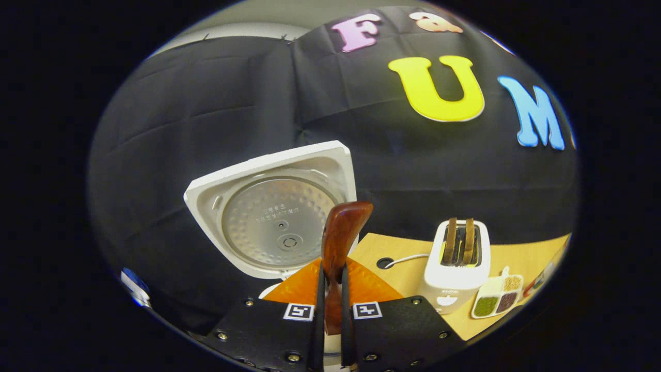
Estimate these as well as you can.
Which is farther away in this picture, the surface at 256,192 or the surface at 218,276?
surface at 218,276
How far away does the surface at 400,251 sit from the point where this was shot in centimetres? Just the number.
48.5
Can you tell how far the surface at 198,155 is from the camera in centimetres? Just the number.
58.4
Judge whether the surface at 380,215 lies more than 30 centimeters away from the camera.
Yes
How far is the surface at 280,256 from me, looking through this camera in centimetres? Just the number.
22.7
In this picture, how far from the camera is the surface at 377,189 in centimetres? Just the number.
73.3
